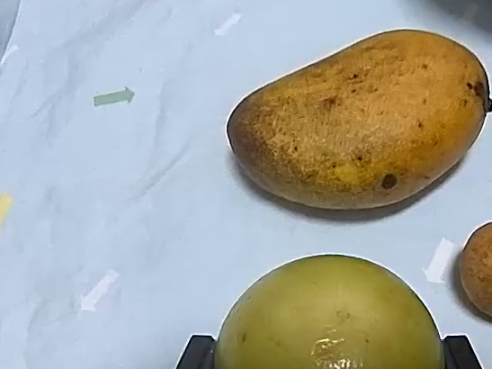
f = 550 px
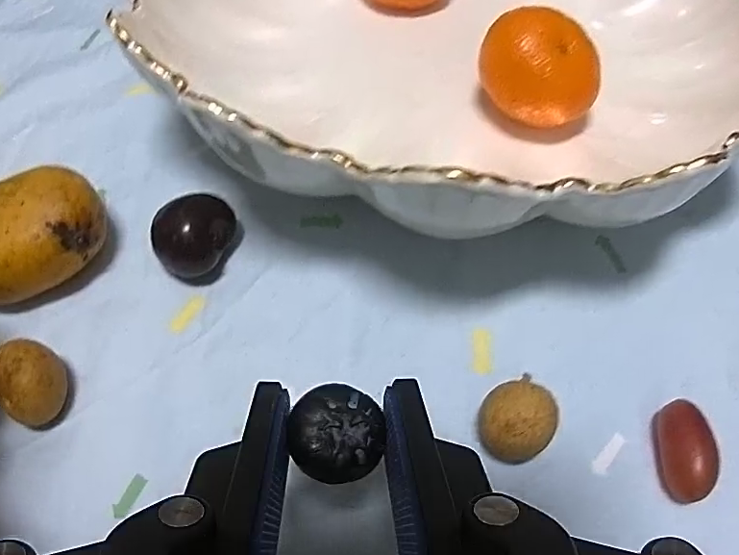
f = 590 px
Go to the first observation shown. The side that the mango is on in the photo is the right.
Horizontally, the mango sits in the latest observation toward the left.
